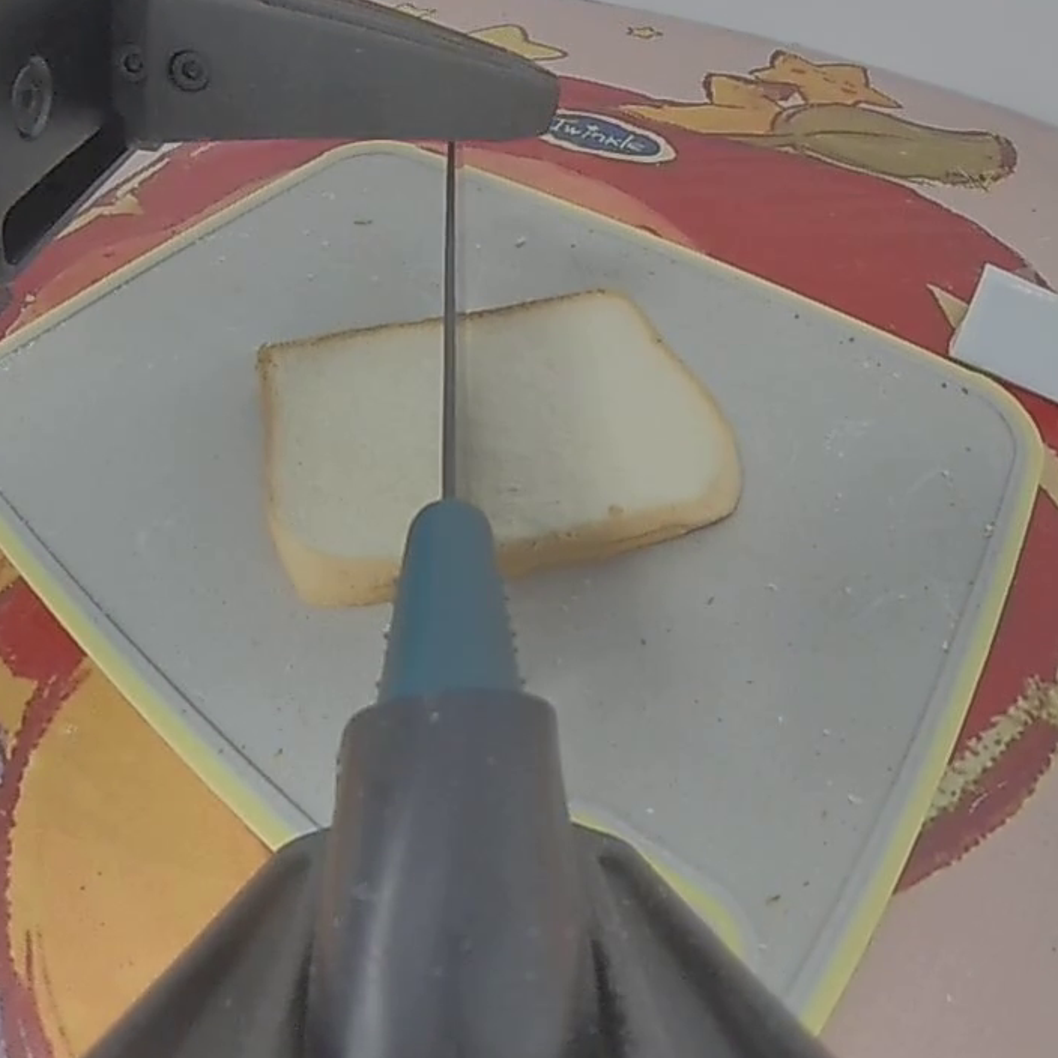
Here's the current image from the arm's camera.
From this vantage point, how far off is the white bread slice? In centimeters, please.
17.1 cm
